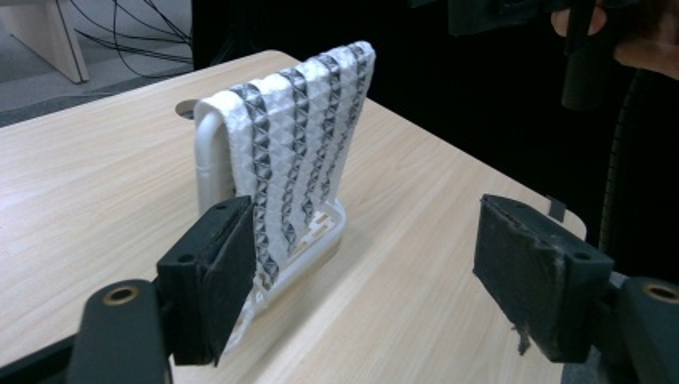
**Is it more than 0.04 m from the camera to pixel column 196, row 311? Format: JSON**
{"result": true}

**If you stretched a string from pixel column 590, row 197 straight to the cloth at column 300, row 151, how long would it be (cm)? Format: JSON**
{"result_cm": 92.5}

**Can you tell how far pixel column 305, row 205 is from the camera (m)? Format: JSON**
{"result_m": 0.275}

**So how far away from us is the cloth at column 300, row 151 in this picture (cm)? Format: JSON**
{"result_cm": 21.1}

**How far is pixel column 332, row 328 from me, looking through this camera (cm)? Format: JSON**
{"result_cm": 29.5}

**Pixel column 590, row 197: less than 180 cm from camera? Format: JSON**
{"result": true}

